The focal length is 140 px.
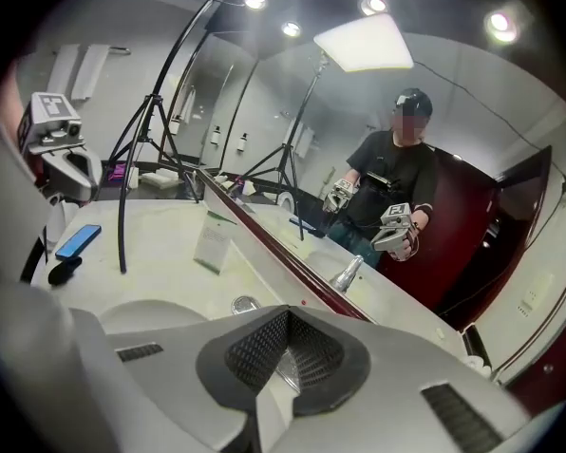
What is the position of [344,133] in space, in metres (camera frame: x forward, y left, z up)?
(1.510, -0.739, 1.156)

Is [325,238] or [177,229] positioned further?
[325,238]

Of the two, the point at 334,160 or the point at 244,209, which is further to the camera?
the point at 334,160

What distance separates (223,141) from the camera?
113.6cm

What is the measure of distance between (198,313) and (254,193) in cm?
109.9

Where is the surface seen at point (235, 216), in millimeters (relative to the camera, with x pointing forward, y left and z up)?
(483, 165, 36)

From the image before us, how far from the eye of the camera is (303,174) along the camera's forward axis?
1.92m

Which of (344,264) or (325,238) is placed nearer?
(344,264)

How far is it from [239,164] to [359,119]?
58.74 inches

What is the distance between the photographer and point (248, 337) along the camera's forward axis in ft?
0.19

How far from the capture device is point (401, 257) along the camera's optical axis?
32.0 centimetres

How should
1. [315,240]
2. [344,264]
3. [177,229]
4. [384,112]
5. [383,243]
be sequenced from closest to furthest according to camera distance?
[383,243] → [177,229] → [344,264] → [315,240] → [384,112]

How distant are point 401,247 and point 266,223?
0.61 meters

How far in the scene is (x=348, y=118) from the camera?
144.8cm

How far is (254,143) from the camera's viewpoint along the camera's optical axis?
1.28m

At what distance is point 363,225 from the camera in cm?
77.8

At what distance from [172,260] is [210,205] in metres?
0.40

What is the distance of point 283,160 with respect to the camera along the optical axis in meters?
0.75

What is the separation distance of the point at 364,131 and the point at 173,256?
2.00 m

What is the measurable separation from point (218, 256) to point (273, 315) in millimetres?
310

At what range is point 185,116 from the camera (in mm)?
898

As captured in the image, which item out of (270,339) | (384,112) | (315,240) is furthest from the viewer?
(384,112)

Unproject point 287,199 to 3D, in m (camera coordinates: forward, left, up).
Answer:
(1.685, -0.050, 0.316)
